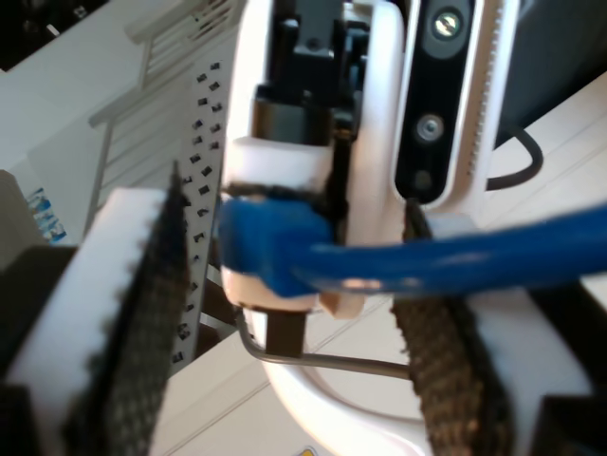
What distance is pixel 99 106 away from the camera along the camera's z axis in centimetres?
397.6

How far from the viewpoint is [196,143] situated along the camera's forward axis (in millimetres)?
4288

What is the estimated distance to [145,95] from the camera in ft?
13.224

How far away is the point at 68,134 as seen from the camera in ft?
13.421

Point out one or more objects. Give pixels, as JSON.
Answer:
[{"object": "cord", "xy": [474, 251]}]

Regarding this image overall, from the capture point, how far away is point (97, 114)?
4011 millimetres

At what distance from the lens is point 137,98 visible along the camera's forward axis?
158.35 inches

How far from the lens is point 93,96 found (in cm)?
392.5

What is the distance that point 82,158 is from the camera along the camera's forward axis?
420.3cm

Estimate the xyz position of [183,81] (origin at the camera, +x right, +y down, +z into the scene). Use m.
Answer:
(-0.895, -1.020, 4.092)
